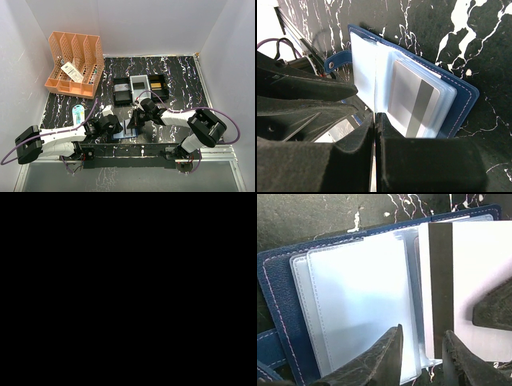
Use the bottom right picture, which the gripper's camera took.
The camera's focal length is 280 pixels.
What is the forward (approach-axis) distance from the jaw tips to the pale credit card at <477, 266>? 3.1cm
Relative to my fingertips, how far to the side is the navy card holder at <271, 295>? Left 7.5cm
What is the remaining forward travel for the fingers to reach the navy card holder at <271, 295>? 1.1cm
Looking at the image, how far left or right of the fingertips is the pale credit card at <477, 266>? Right 3.0cm
